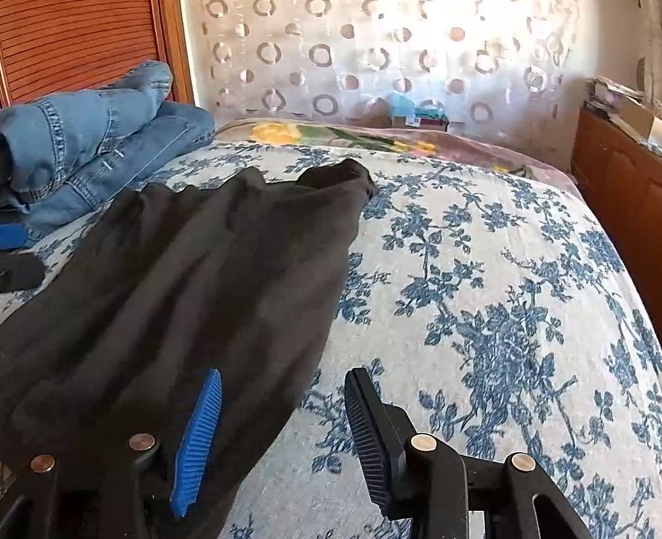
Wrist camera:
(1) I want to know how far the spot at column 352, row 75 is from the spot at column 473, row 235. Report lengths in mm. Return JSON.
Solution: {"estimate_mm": 1816}
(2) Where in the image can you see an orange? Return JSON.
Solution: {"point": null}
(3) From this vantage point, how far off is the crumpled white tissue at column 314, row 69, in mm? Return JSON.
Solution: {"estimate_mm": null}
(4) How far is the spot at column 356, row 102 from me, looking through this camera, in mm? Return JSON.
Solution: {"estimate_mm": 1828}
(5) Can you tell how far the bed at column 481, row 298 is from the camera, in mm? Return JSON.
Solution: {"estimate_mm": 199}
